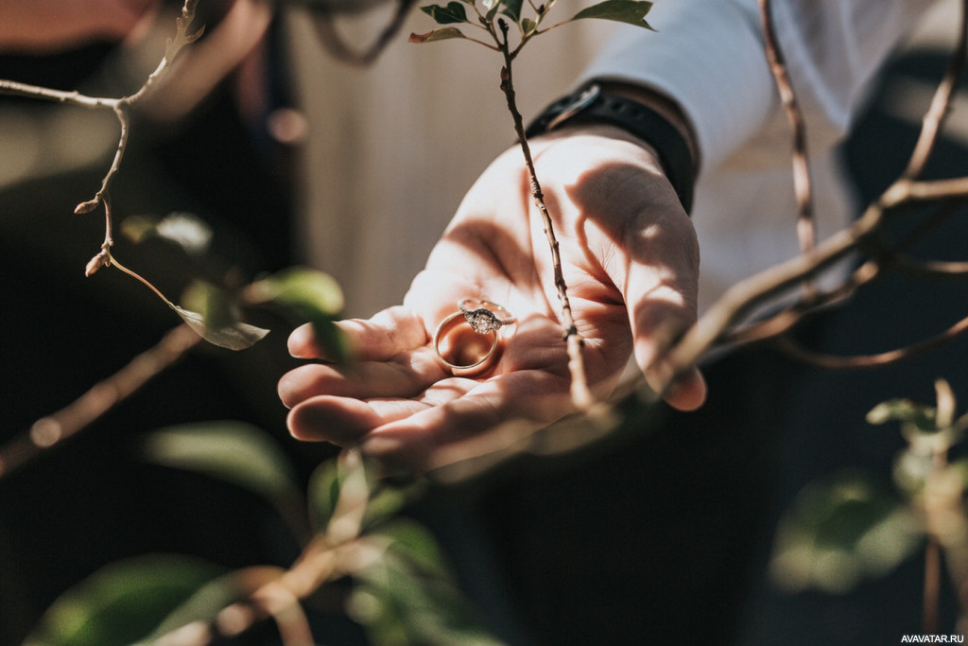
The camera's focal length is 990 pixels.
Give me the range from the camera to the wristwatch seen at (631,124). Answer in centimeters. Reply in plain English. The wristwatch seen at (631,124) lies at roughly 40 cm from the camera.
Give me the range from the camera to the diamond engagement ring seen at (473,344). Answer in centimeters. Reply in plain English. The diamond engagement ring seen at (473,344) lies at roughly 37 cm from the camera.
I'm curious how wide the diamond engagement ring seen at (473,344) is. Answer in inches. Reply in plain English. Measured across, the diamond engagement ring seen at (473,344) comes to 1 in.
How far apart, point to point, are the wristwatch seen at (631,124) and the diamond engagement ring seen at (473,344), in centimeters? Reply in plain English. The distance from the wristwatch seen at (631,124) to the diamond engagement ring seen at (473,344) is 11 cm.
